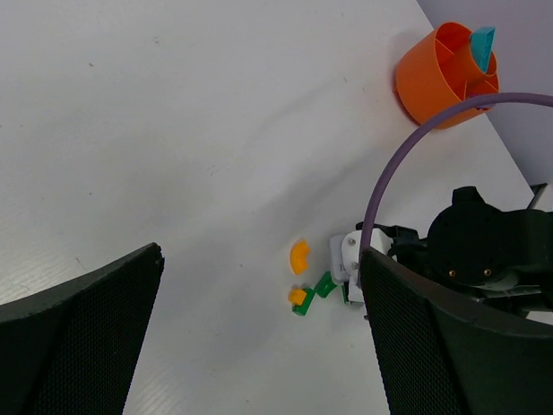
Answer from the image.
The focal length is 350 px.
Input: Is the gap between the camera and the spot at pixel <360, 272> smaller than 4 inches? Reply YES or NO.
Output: NO
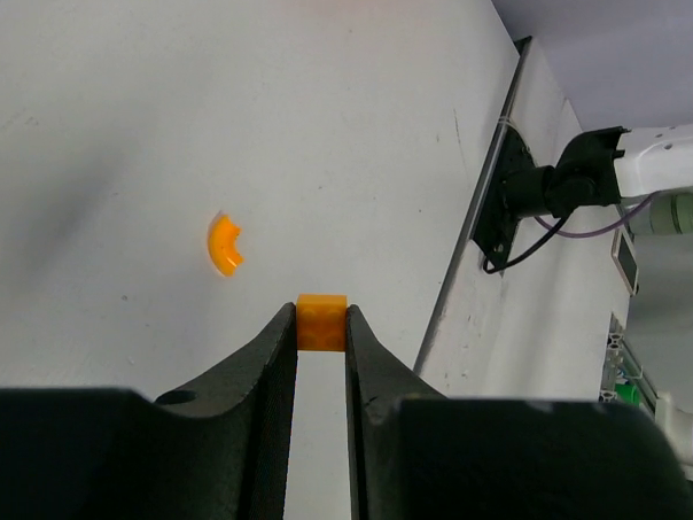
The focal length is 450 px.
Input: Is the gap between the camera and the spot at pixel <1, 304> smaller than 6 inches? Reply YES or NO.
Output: NO
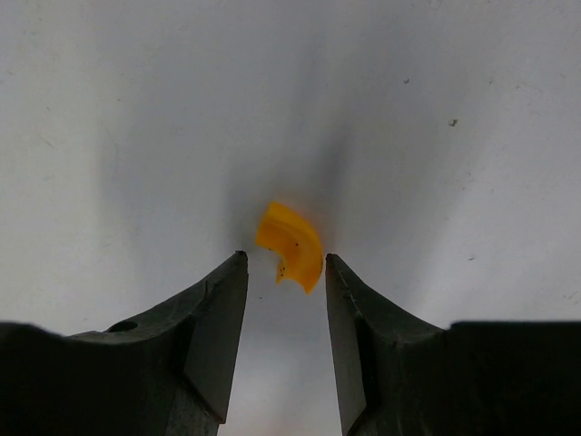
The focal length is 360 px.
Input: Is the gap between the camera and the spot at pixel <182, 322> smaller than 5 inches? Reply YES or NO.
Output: YES
